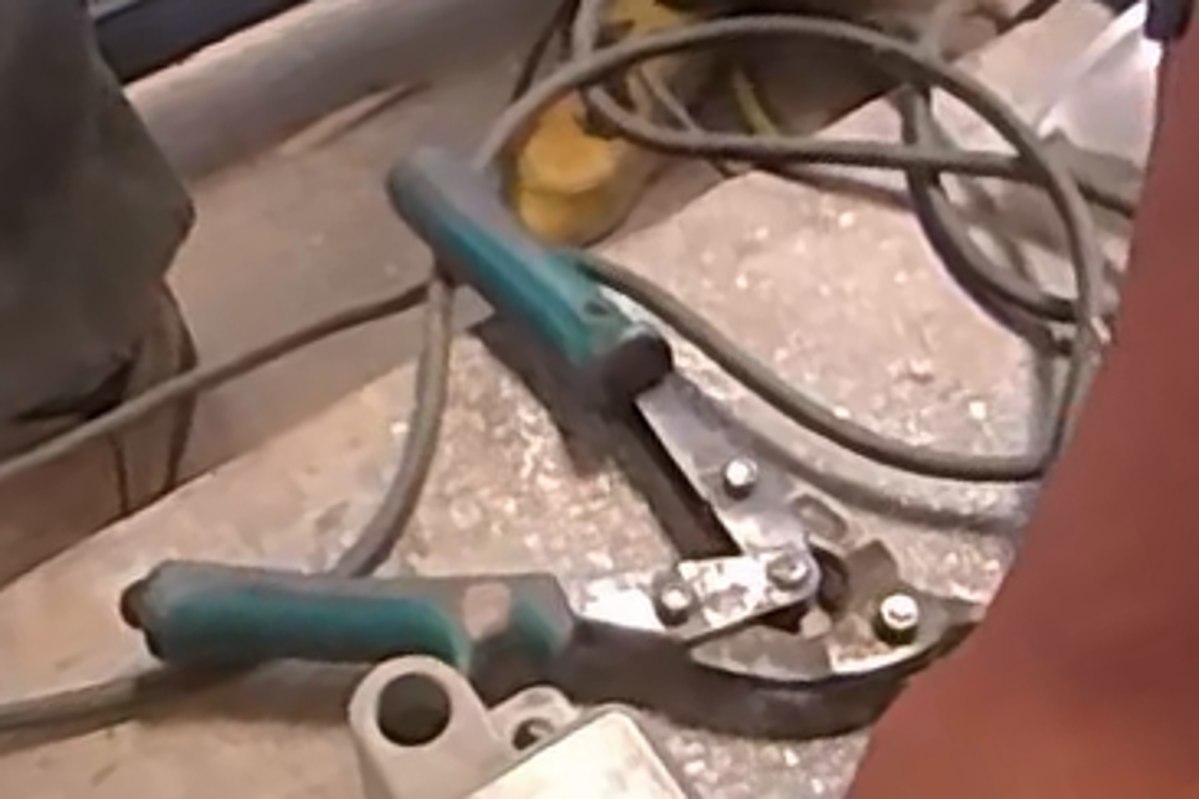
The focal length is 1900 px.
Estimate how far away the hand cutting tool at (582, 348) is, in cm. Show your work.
Opposite edges: (120, 603), (967, 608)
Actual span across the line of sight ≈ 21.3 cm
Span in pixels = sqrt((967 - 120)^2 + (608 - 603)^2) = 847 px
Depth = focal length * actual span / span in pixels = 1900 * 21.3 / 847 = 47.8 cm
